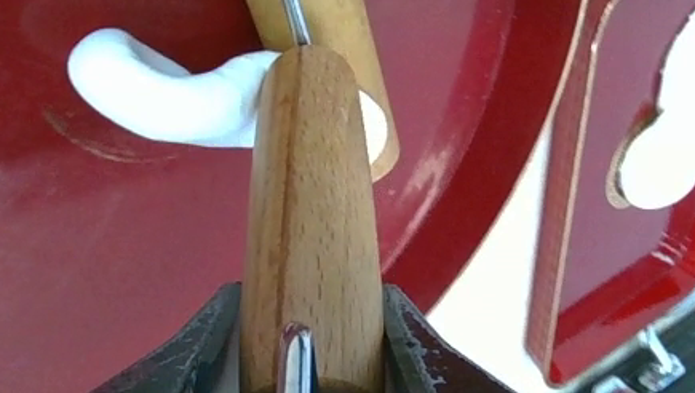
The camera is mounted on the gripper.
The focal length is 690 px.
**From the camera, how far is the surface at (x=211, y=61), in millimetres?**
Estimated at 199 mm.

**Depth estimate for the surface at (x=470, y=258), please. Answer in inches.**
Somewhere near 11.0 in.

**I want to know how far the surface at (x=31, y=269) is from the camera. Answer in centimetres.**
19.4 cm from the camera.

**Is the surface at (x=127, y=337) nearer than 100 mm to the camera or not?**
No.

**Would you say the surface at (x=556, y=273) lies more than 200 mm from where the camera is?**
Yes.

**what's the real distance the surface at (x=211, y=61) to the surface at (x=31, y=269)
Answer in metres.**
The distance is about 0.079 m.

